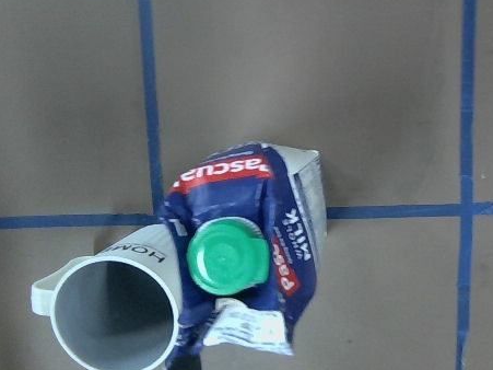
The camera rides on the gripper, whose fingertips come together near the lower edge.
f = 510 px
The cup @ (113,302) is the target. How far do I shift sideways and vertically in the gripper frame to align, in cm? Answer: 17.1 cm left and 5.9 cm down
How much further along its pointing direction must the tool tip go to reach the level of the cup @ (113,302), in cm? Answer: Around 22.9 cm
